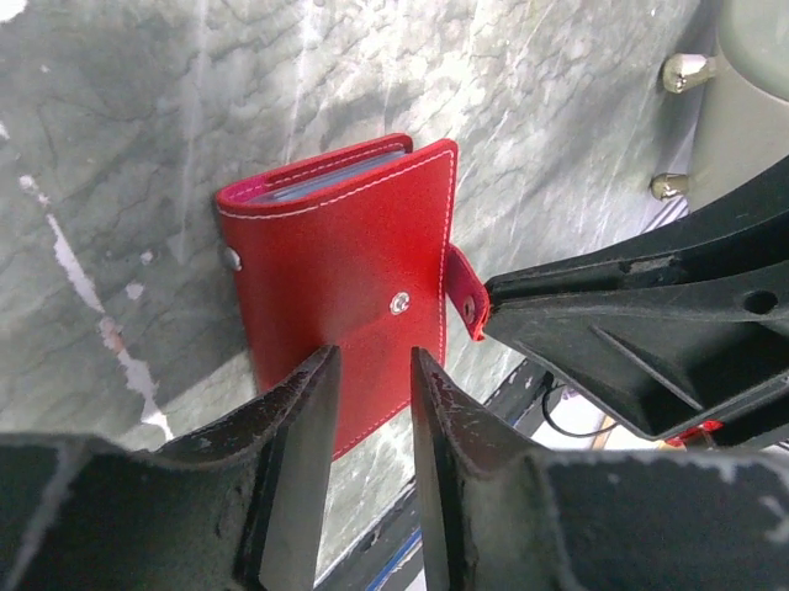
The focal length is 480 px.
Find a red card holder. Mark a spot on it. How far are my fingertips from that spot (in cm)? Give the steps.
Where the fingertips would meet: at (397, 359), depth ≈ 14.9 cm
Red card holder: at (349, 265), depth ≈ 13.9 cm
Ahead = object depth - fingertip depth = 13.9 - 14.9 = -1.0 cm
Right of the fingertips ≈ -1.4 cm
Down from the fingertips ≈ -2.8 cm
Total distance = √(ahead² + right² + down²) = √((-1.0)² + (-1.4)² + (-2.8)²) = 3.3 cm
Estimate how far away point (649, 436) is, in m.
0.175
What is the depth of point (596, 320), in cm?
15.6
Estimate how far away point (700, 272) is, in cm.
16.7
